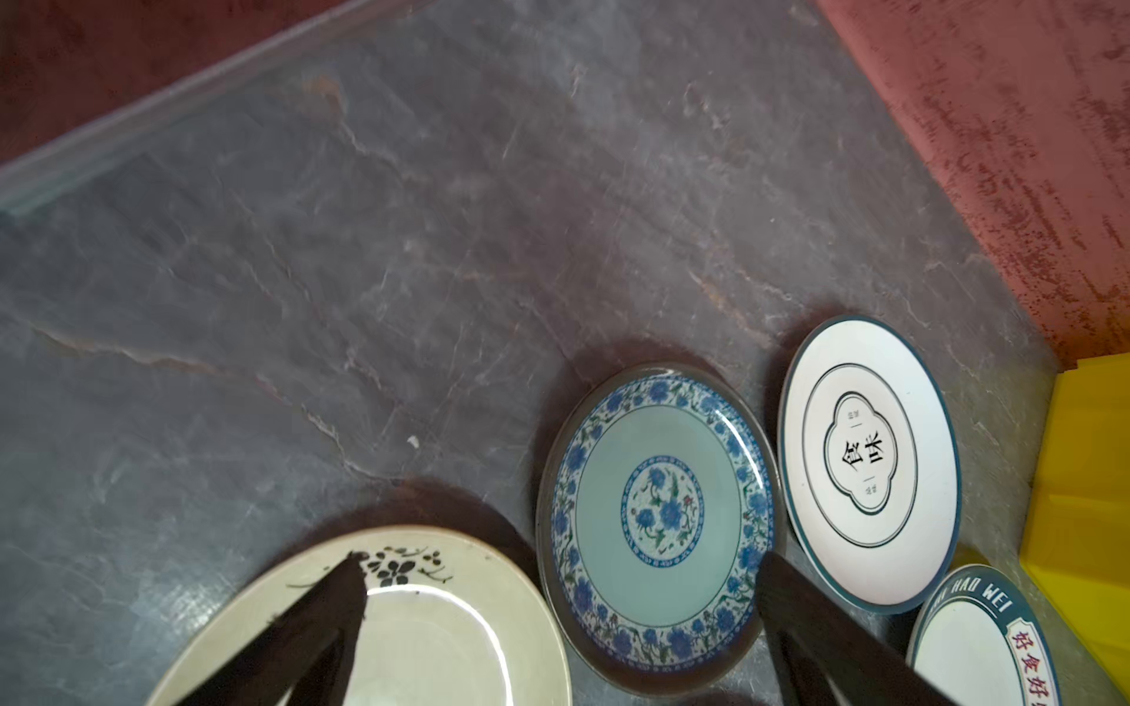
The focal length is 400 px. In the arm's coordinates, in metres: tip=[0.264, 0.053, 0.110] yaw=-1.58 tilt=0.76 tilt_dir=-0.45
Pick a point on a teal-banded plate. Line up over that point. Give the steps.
Teal-banded plate: pixel (657, 498)
Spot straight below the gripper: (479, 507)
Offset right in the picture ≈ 0.099 m
Offset up in the picture ≈ -0.001 m
Picture right, in the arm's axes = (cos(yaw), sin(yaw)) = (cos(-1.58), sin(-1.58)) = (-0.009, -1.000)
Picture up, in the arm's axes = (-sin(yaw), cos(yaw)) = (1.000, -0.009)
Move = offset right · picture right + offset up · picture up = 0.099 · (-0.009, -1.000) + (-0.001) · (1.000, -0.009) = (-0.002, -0.099) m
Goal = tip + move = (0.264, 0.053) + (-0.002, -0.099) = (0.262, -0.046) m
Distance to move = √((-0.002)² + (-0.099)²) = 0.099 m
Lined up before moving (within 0.02 m)? 0.099 ≥ 0.02, so no
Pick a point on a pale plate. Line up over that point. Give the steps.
Pale plate: pixel (461, 638)
Spot straight below the gripper: (479, 507)
Offset right in the picture ≈ -0.008 m
Offset up in the picture ≈ -0.049 m
Picture right, in the arm's axes = (cos(yaw), sin(yaw)) = (cos(-1.58), sin(-1.58)) = (-0.009, -1.000)
Picture up, in the arm's axes = (-sin(yaw), cos(yaw)) = (1.000, -0.009)
Move = offset right · picture right + offset up · picture up = -0.008 · (-0.009, -1.000) + (-0.049) · (1.000, -0.009) = (-0.049, 0.008) m
Goal = tip + move = (0.264, 0.053) + (-0.049, 0.008) = (0.215, 0.061) m
Distance to move = √((-0.049)² + 0.008²) = 0.050 m
Lined up before moving (within 0.02 m)? 0.050 ≥ 0.02, so no
